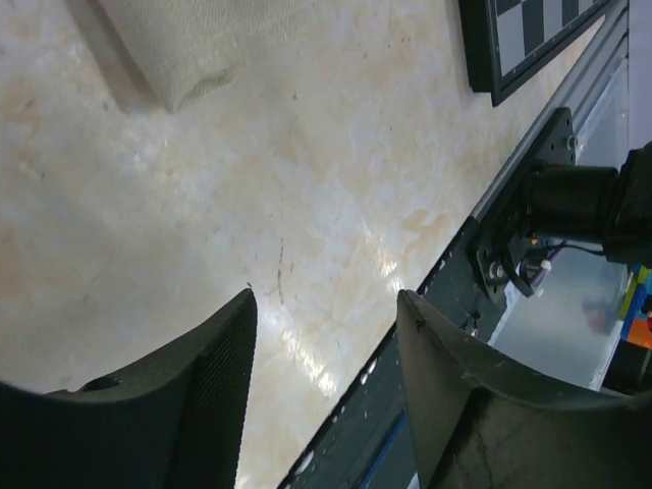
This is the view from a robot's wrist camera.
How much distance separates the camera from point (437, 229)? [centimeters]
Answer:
30.1
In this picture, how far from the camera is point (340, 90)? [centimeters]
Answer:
21.5
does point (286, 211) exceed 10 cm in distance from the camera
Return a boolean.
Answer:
True
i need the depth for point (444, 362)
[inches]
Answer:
3.4
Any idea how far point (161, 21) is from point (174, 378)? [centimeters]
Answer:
10.4
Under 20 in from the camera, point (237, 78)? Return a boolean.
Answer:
True
